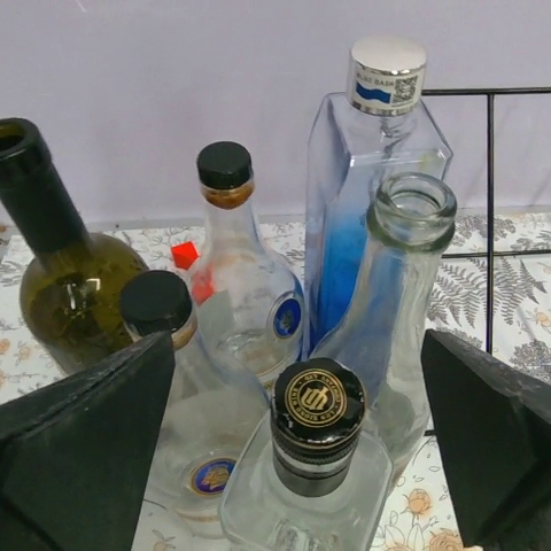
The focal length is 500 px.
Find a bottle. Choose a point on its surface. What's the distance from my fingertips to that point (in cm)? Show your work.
Where the fingertips would meet: pixel (295, 343), depth: about 14.9 cm
Bottle: pixel (302, 504), depth: about 18.4 cm
Ahead = object depth - fingertip depth = 18.4 - 14.9 = 3.5 cm
Right of the fingertips: about 0.2 cm
Down from the fingertips: about 6.5 cm
Distance = sqrt(ahead^2 + right^2 + down^2) = sqrt(3.5^2 + 0.2^2 + 6.5^2) = 7.4 cm
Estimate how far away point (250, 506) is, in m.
0.199
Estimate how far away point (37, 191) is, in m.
0.214
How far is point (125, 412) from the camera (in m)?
0.110
